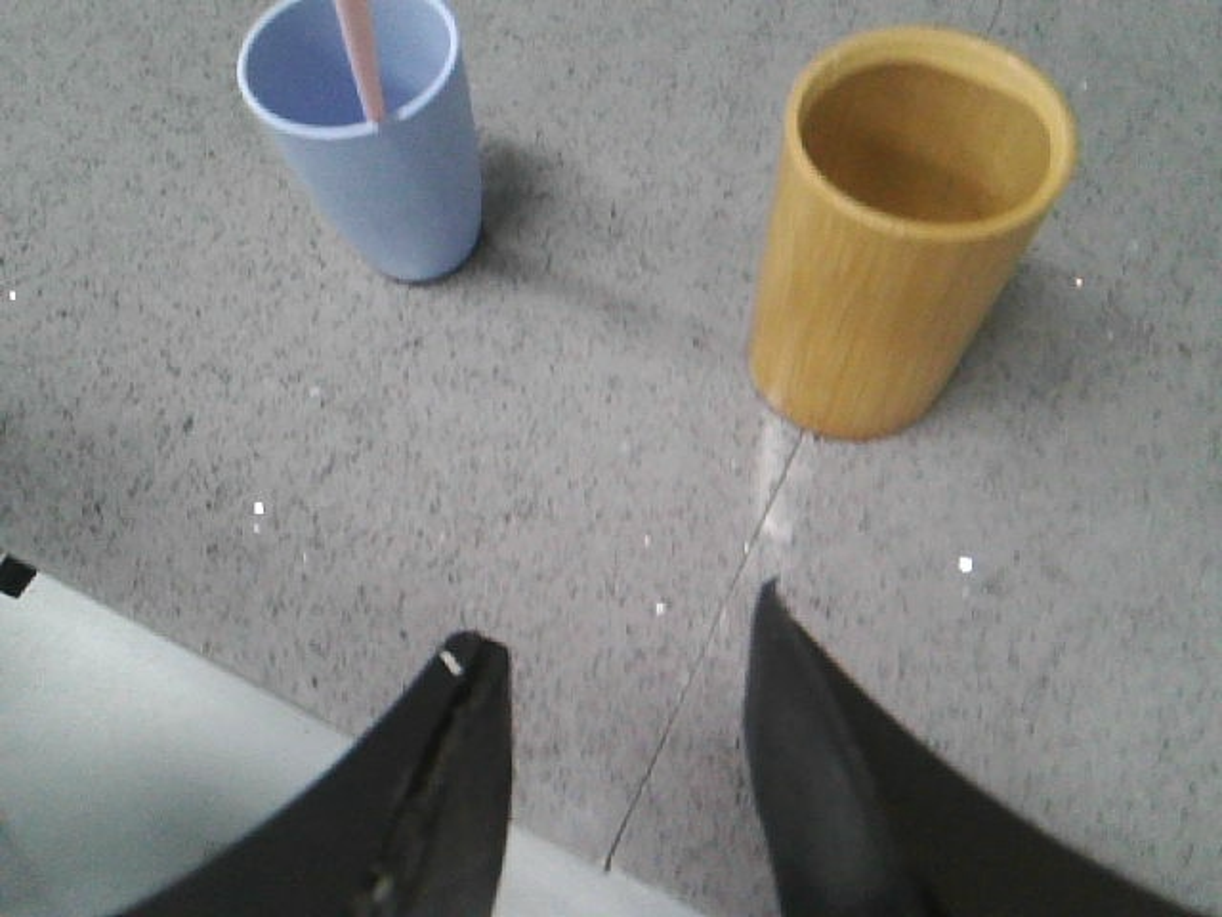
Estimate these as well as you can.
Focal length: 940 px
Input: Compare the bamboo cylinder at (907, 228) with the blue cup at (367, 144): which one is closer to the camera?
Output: That's the bamboo cylinder.
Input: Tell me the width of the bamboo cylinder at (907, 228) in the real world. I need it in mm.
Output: About 81 mm, judging by the image.
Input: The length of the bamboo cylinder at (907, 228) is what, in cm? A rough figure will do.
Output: It's 14 cm long.
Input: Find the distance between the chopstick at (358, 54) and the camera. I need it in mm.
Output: I'd say 259 mm.
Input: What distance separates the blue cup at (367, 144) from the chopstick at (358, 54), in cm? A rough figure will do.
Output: That's roughly 6 cm.
